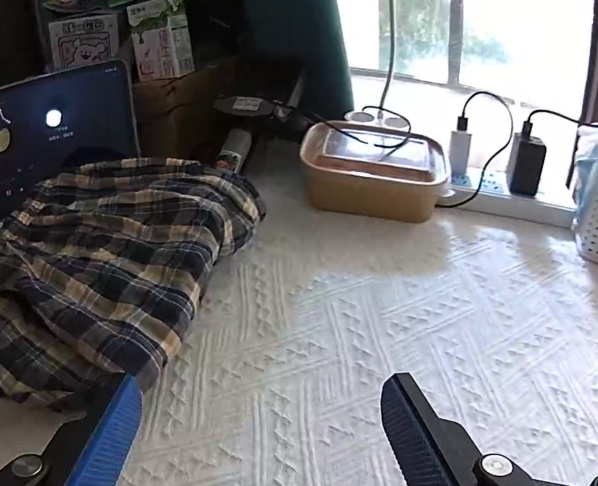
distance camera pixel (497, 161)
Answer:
0.511 metres
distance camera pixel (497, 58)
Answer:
1.692 metres
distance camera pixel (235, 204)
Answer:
0.376 metres
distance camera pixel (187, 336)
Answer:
0.329 metres
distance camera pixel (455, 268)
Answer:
0.400 metres
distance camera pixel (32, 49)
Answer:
0.572 metres
